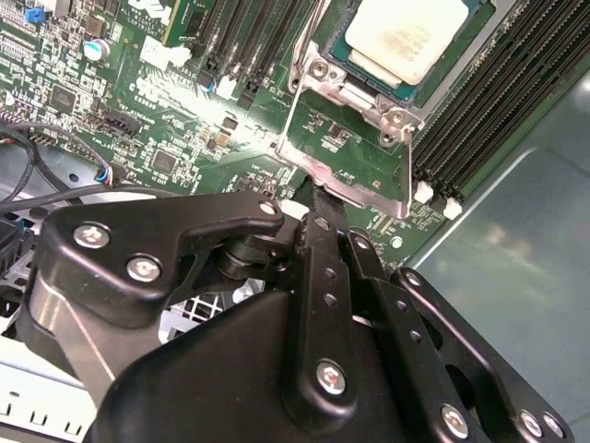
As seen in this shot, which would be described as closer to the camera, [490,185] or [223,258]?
[223,258]

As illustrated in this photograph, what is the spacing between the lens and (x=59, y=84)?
0.184 meters

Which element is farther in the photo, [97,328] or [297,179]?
[297,179]

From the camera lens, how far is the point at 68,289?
0.215ft

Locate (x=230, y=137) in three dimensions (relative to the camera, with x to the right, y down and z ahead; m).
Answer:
(-0.034, -0.045, 0.197)

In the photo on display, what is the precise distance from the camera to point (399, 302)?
0.317ft

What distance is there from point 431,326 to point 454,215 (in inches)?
4.28

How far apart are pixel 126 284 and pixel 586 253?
0.164 metres

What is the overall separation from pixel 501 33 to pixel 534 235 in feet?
0.309

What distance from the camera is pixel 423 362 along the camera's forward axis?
0.077 m

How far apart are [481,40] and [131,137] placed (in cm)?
18.3

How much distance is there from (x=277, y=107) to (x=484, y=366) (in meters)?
0.146

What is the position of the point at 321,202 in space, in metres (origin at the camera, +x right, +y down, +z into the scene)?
(0.011, -0.007, 0.145)

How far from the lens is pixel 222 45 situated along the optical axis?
0.169m

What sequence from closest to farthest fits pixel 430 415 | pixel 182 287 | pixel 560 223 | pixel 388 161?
1. pixel 430 415
2. pixel 182 287
3. pixel 560 223
4. pixel 388 161

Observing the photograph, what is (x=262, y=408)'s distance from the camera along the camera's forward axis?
0.058 metres

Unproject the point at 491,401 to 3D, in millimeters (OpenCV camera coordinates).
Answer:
(48, 43, 87)

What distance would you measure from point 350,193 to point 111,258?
0.109 meters

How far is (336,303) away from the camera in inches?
3.27

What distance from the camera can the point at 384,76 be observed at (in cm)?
17.2

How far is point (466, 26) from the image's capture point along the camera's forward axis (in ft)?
0.540

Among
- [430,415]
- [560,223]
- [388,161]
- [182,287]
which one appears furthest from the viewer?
[388,161]
